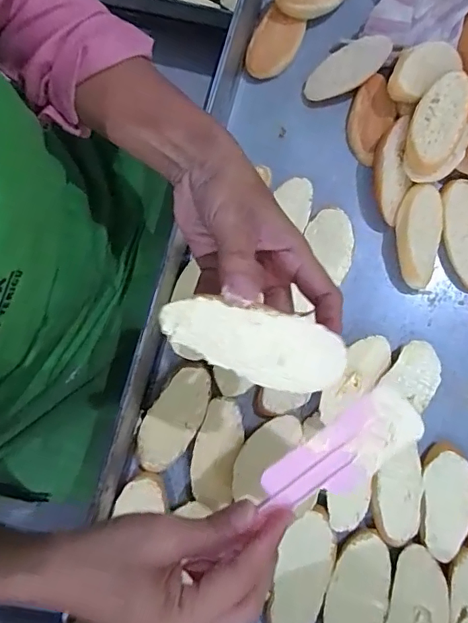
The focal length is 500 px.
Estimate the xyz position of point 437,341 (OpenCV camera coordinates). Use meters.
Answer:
(0.181, 0.023, 0.420)

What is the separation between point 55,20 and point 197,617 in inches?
13.79

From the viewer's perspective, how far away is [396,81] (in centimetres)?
39.8

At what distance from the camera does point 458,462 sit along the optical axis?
38.7 cm

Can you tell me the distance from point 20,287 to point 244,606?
206 mm

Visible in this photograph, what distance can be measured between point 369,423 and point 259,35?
0.366 metres

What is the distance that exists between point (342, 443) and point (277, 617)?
0.648ft

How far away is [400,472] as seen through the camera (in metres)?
0.391

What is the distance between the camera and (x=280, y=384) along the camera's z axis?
0.252 metres

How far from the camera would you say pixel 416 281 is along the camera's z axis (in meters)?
0.407

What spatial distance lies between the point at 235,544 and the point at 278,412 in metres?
0.136

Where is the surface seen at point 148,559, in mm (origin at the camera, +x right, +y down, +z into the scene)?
(-40, 122, 262)

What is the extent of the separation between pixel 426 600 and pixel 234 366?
0.884ft

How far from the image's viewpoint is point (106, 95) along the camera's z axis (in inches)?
12.27

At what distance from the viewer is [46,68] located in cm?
31.7

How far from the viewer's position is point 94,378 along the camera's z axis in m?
0.474

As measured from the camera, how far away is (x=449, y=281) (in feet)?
1.378

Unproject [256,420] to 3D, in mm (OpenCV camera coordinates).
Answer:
(23, 87, 418)
